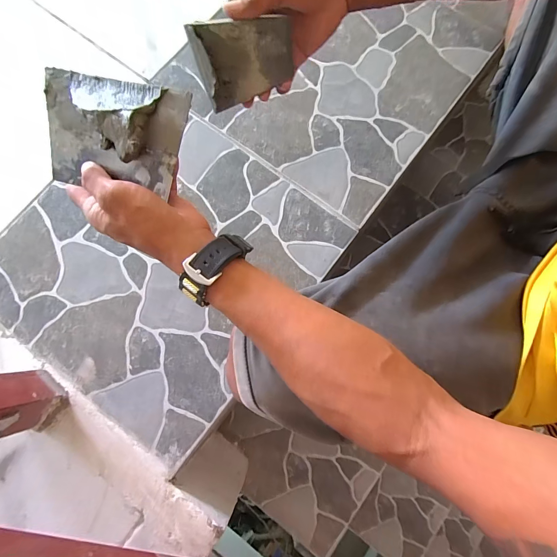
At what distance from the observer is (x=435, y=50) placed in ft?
1.625

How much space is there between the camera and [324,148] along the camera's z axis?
463 mm

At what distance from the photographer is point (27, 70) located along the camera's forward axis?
52.6cm

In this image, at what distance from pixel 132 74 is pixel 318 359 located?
0.532 m

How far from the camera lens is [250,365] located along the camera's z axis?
11.44 inches

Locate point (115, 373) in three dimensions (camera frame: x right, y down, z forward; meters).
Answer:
(-0.212, 0.123, 0.403)

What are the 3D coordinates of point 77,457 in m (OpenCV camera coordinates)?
(-0.248, 0.221, 0.383)

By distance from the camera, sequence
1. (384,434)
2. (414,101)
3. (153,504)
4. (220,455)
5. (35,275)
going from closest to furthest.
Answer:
(384,434) → (153,504) → (35,275) → (414,101) → (220,455)

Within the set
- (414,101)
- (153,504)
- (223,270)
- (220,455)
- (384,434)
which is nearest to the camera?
(384,434)

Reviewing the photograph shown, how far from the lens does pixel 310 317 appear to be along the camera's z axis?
0.254m

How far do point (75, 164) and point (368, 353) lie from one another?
1.012 feet

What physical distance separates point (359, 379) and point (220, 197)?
32.4 cm

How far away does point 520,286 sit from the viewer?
1.130 feet

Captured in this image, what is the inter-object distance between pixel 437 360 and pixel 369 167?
0.957ft

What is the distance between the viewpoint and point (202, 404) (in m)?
0.396

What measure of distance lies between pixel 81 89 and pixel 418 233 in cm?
35.5

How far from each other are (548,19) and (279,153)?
375 millimetres

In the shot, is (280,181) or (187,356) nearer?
(187,356)

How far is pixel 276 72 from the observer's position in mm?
348

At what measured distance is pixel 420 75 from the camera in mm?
487

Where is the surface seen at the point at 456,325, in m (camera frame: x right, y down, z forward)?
(0.179, 0.047, 0.312)

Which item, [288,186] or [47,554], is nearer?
[47,554]

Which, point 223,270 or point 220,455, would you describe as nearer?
point 223,270
